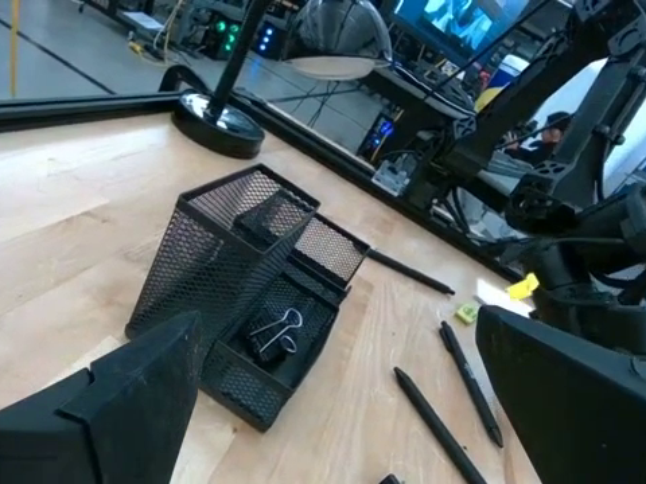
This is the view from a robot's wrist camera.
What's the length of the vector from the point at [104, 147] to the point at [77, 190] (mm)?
92 millimeters
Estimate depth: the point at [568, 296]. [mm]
403 millimeters
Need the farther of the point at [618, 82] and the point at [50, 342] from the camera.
the point at [618, 82]
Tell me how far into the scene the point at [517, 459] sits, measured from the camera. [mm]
348 millimeters
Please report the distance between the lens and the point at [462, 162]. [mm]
683 millimeters
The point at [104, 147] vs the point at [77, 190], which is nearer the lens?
the point at [77, 190]
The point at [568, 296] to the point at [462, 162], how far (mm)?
329 millimeters
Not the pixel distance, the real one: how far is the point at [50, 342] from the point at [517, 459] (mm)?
345 millimeters
